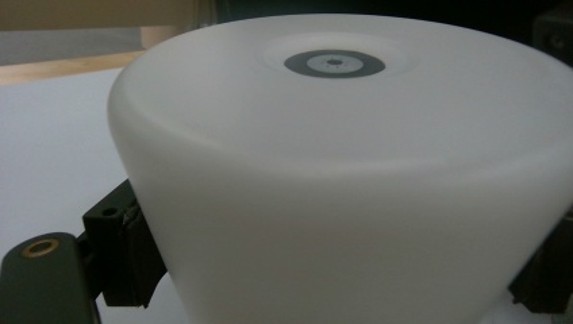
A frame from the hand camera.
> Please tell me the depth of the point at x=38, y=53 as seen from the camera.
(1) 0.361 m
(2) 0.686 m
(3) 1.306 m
3
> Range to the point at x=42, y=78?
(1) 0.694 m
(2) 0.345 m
2
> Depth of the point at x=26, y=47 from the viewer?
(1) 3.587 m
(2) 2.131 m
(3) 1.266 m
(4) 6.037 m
3
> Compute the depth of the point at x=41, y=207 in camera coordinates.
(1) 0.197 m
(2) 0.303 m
1
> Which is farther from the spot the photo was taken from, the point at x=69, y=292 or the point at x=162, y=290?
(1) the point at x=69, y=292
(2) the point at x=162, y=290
2
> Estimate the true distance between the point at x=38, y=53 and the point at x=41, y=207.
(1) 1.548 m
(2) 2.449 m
1
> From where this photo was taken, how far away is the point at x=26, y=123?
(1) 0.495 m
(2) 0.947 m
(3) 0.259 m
3
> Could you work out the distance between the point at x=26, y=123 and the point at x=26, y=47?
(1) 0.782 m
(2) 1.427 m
2
